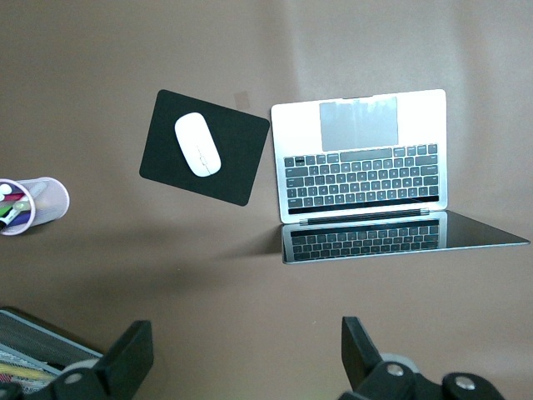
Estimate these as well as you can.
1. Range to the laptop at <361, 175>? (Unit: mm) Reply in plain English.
574 mm or so.
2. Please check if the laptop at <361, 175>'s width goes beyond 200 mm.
Yes
